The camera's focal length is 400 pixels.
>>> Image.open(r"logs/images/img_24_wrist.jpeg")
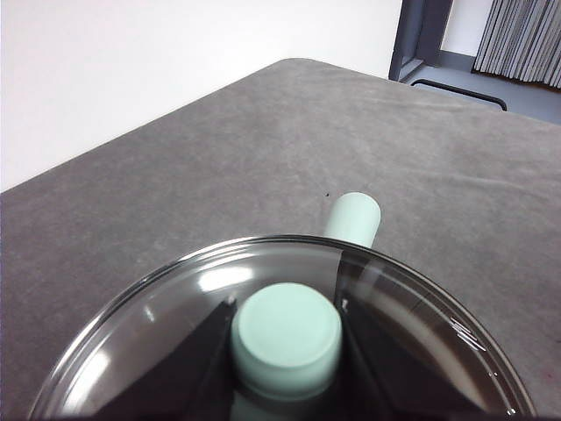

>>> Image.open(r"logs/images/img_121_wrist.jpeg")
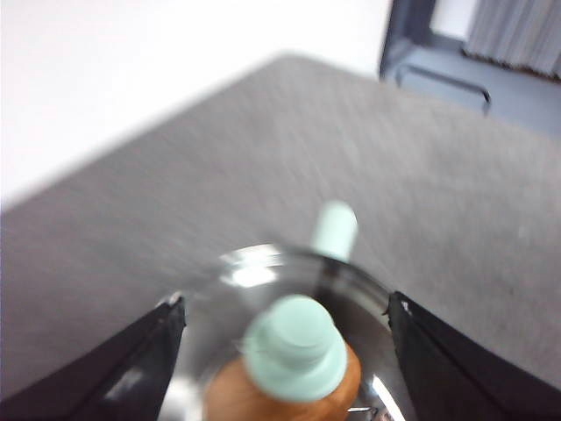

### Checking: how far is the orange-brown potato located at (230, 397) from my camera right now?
20.8 centimetres

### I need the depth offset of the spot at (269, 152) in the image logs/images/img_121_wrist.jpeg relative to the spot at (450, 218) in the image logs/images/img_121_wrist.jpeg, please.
7.9 centimetres

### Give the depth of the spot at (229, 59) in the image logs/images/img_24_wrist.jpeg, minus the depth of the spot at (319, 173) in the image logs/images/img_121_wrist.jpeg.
9.5 centimetres

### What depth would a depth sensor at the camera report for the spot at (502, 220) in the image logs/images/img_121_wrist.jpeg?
52.0 centimetres

